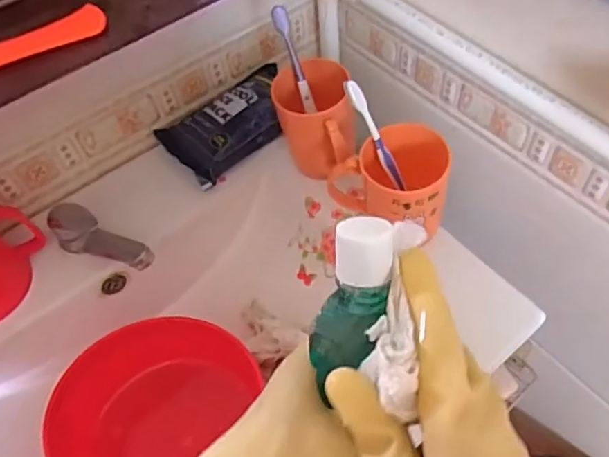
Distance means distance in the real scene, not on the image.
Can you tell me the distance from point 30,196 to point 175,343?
231 millimetres

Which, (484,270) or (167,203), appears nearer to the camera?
(484,270)

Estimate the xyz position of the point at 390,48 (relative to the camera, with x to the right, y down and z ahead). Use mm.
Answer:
(108, -226, 692)

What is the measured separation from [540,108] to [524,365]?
19.89 inches

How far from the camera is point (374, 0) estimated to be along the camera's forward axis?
0.62 m

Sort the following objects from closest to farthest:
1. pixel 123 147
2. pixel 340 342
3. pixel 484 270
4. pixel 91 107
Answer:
pixel 340 342
pixel 484 270
pixel 91 107
pixel 123 147

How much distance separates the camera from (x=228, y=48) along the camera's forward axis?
0.69 metres

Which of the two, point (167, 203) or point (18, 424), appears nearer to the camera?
point (18, 424)

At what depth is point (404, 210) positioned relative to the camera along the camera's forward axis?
1.654 ft

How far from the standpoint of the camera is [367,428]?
26.3cm

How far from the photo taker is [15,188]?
62.1 centimetres

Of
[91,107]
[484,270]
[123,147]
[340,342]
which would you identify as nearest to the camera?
[340,342]

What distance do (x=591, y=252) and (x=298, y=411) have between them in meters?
0.47

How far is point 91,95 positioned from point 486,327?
478 mm

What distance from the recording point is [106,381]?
1.931 feet

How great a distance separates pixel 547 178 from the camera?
599 mm

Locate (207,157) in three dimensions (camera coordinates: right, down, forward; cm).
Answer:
(-11.0, -8.1, 64.0)

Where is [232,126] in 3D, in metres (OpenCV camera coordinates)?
(-0.084, -0.120, 0.658)

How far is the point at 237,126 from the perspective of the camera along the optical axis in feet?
2.16

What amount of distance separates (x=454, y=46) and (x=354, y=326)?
0.38 meters

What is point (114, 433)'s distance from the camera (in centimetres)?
59.5

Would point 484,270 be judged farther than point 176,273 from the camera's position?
No

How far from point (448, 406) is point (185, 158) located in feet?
1.59
